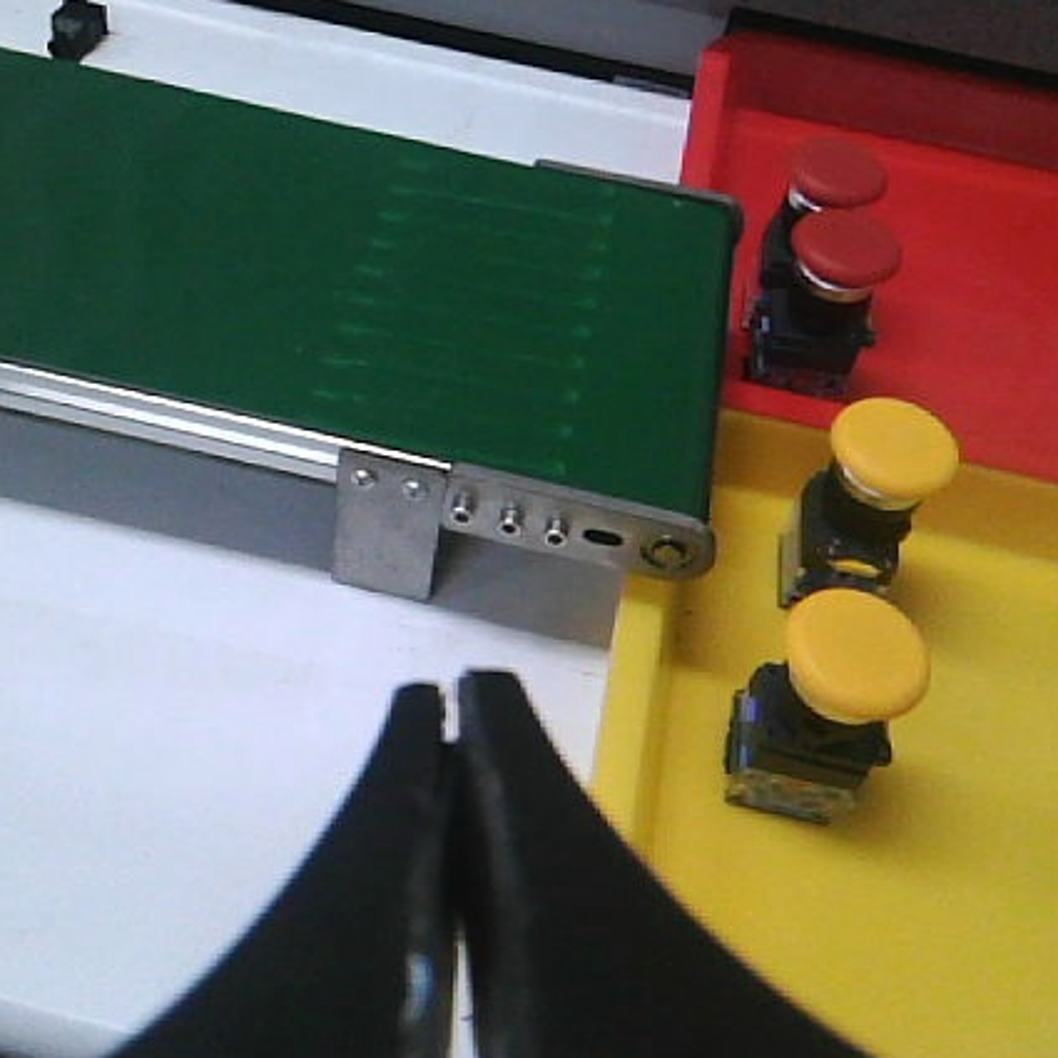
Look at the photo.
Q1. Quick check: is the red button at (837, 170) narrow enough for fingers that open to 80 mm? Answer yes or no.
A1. Yes

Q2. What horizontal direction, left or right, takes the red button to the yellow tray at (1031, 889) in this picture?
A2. Right

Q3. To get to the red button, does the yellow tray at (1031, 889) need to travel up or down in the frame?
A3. Up

